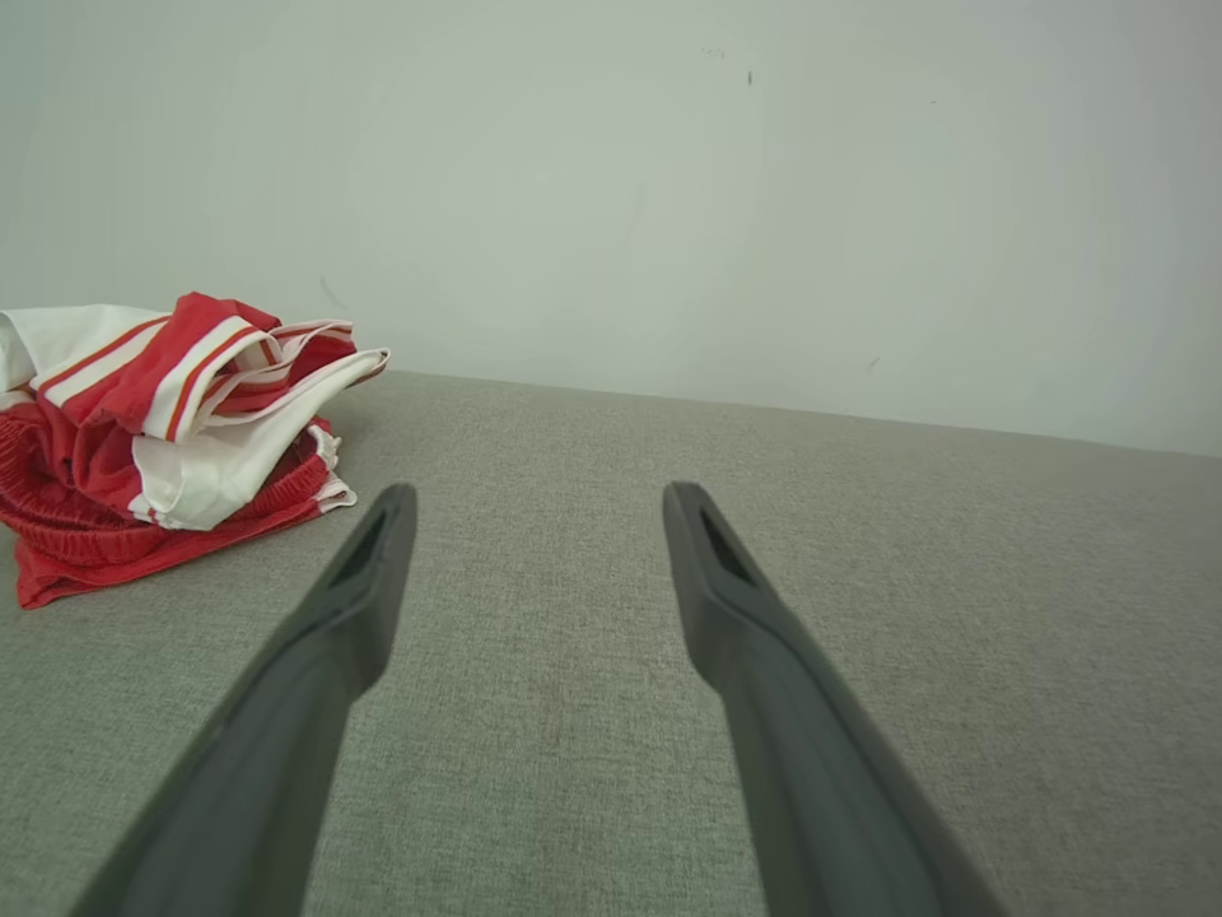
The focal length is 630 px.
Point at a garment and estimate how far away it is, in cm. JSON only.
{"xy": [180, 466], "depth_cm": 25.0}
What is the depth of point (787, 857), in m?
0.060
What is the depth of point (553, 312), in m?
0.625
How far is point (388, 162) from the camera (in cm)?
58.2
